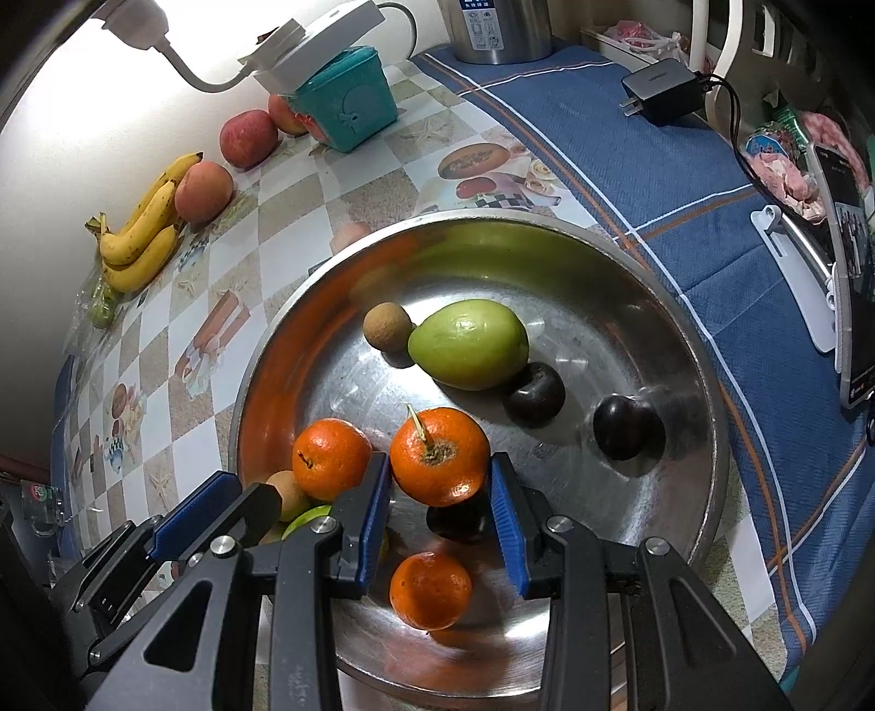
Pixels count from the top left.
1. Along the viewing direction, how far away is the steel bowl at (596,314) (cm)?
Approx. 14.8 cm
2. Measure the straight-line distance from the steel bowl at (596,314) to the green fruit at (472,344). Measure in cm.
Approx. 6.8 cm
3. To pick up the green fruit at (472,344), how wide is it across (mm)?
Approx. 44 mm
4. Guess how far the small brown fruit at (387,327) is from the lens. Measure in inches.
Approx. 6.4 in
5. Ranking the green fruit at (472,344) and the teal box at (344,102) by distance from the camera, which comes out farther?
The teal box
